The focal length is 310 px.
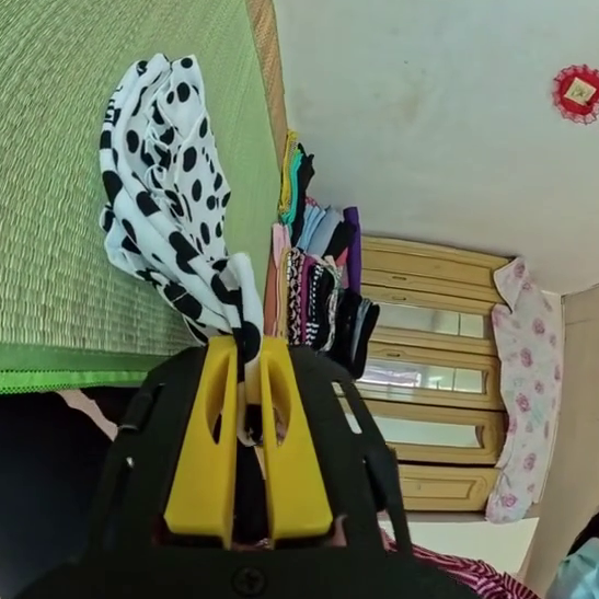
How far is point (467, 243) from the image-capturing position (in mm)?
2530

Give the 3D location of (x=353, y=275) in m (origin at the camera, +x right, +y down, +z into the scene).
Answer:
(0.373, -0.172, 2.136)

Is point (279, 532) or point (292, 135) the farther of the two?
point (292, 135)

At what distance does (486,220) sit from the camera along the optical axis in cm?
211.4

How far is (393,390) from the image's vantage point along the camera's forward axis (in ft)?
7.727

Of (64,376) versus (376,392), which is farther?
(376,392)

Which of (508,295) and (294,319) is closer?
(294,319)

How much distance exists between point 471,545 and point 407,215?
8.977 feet

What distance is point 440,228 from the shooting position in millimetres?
2369

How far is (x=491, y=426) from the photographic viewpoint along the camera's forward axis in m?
2.177

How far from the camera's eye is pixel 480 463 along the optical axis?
6.729 ft

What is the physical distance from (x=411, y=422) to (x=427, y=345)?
632 mm

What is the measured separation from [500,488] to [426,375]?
120.2 cm

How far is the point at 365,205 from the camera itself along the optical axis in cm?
221.1

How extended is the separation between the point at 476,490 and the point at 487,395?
0.792 m

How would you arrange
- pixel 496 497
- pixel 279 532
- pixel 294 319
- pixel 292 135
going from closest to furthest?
pixel 279 532 < pixel 294 319 < pixel 292 135 < pixel 496 497

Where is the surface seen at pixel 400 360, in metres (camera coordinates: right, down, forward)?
(0.827, 0.472, 2.404)

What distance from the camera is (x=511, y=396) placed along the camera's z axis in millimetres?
2110

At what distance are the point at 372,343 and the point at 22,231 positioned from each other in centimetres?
245.8

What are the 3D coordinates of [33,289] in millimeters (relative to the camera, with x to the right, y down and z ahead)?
(-182, -14, 161)

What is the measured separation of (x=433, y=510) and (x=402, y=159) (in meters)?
2.593

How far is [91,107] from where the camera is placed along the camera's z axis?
0.205 metres

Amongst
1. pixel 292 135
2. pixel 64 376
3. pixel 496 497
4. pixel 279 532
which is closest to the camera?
pixel 279 532
